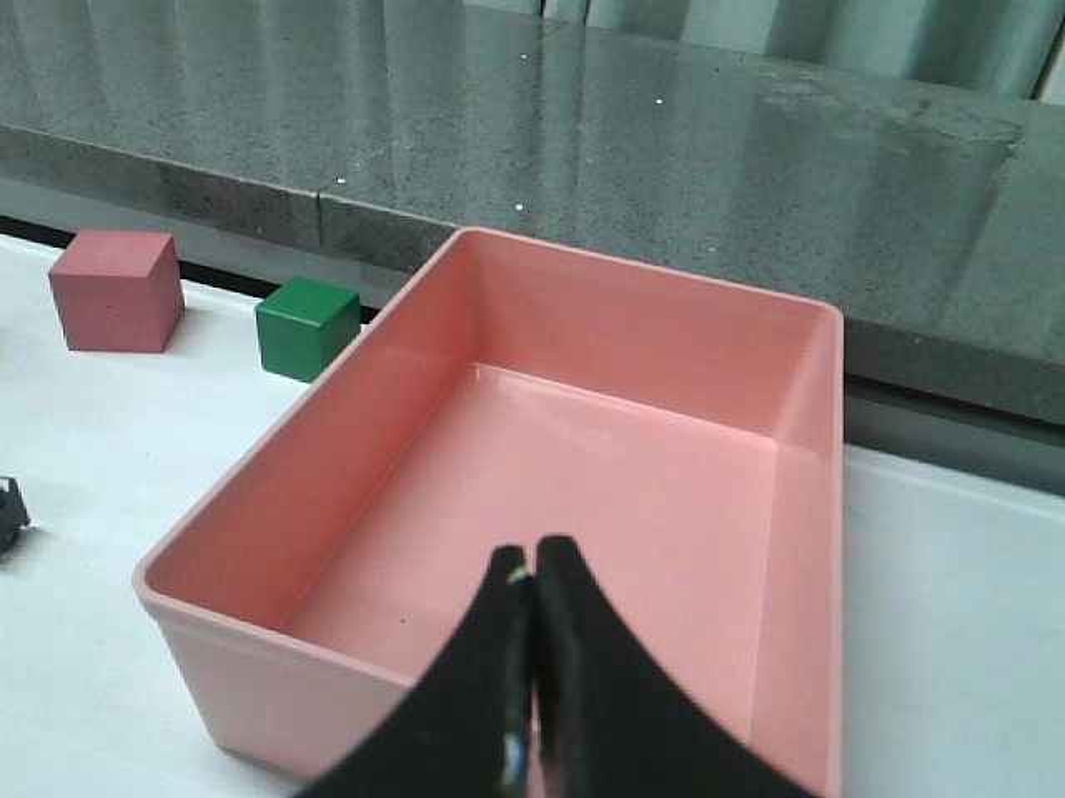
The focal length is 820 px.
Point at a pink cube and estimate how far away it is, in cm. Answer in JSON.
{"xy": [117, 281], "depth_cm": 51.9}
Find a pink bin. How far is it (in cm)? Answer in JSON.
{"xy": [641, 411], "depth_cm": 54.2}
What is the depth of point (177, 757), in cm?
33.4
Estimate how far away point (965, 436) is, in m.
0.520
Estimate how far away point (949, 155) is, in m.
0.767
